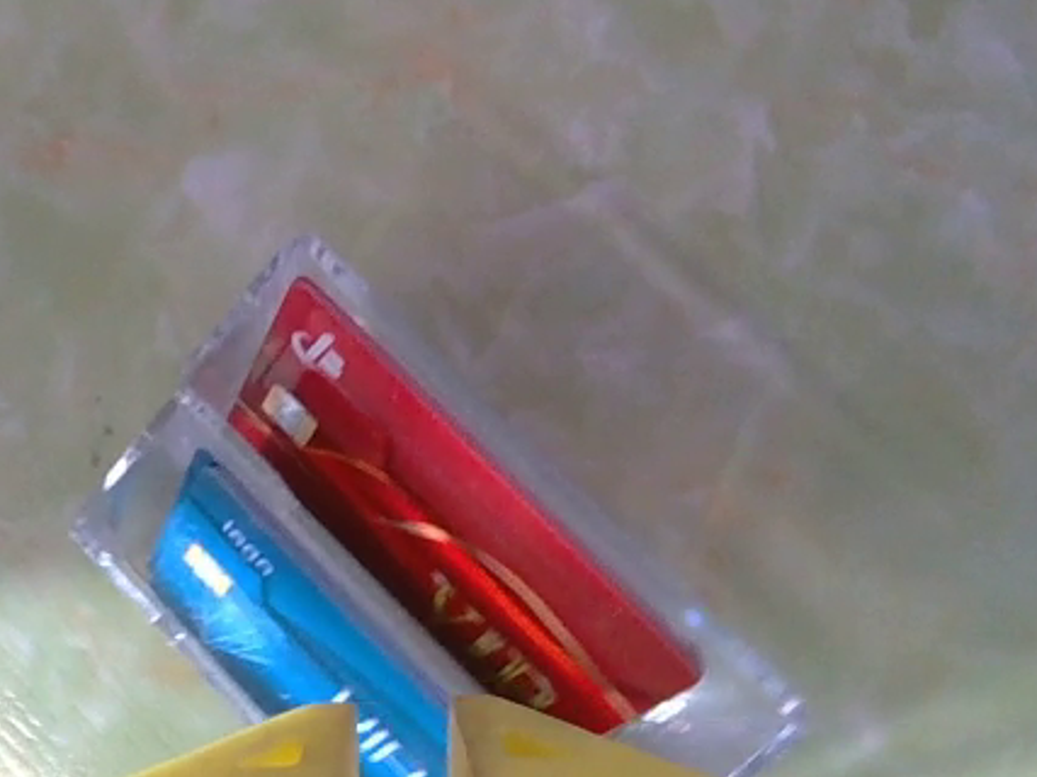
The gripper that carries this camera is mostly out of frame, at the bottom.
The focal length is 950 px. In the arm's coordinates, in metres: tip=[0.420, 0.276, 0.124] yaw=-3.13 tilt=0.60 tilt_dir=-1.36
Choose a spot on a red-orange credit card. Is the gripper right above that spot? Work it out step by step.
Red-orange credit card: pixel (462, 545)
Spot straight below the gripper: (454, 656)
Gap right in the image ≈ 0.002 m
Gap up in the image ≈ 0.018 m
Image right, in the arm's axes = (cos(yaw), sin(yaw)) = (cos(-3.13), sin(-3.13)) = (-1.000, -0.012)
Image up, in the arm's axes = (-sin(yaw), cos(yaw)) = (0.012, -1.000)
Move = gap right × image right + gap up × image up = 0.002 × (-1.000, -0.012) + 0.018 × (0.012, -1.000) = (-0.002, -0.018) m
Target = tip + move = (0.420, 0.276) + (-0.002, -0.018) = (0.418, 0.258) m
Distance to move = √((-0.002)² + (-0.018)²) = 0.018 m
Lined up (within 0.02 m)? 0.018 < 0.02, so yes
